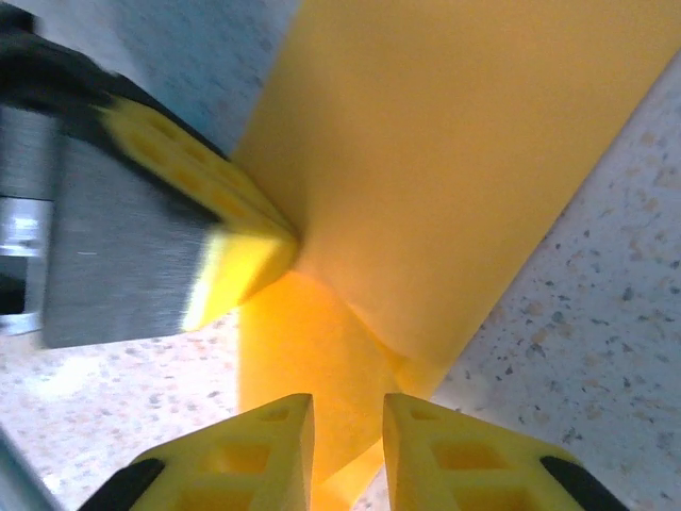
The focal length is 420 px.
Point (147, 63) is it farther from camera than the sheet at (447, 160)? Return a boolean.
True
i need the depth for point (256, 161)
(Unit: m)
0.143 metres.
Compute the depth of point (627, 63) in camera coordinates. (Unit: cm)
9.4 centimetres.
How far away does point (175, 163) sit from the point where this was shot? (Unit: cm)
10.5 centimetres.
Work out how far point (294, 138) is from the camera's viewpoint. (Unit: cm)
13.6 centimetres.
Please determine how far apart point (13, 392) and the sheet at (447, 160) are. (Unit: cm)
25.5 centimetres.
